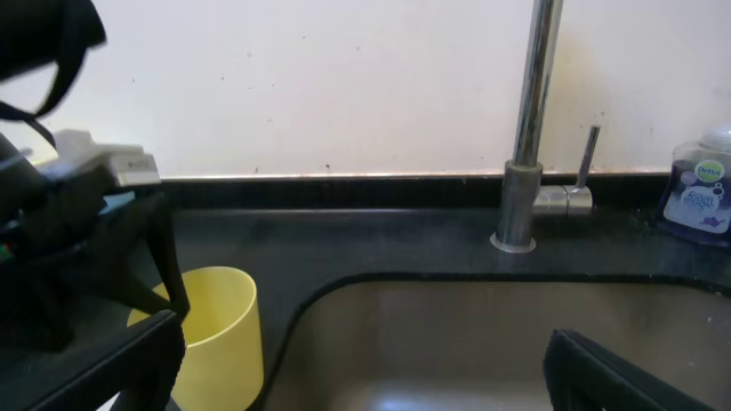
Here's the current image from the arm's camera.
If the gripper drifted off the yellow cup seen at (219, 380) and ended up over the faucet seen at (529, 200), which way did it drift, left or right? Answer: right
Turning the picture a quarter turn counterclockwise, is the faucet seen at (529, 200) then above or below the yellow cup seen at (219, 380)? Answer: above
